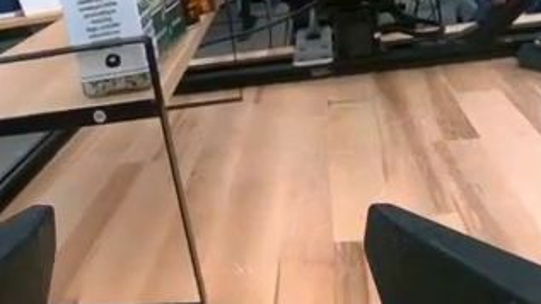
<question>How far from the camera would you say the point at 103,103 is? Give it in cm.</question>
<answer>roughly 29.9 cm</answer>
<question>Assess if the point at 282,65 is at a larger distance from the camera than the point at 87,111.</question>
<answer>yes</answer>
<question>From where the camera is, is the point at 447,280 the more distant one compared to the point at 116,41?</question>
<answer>no</answer>
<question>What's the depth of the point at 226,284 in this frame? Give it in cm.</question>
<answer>roughly 37.8 cm</answer>
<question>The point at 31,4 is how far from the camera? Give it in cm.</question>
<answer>roughly 222.1 cm</answer>
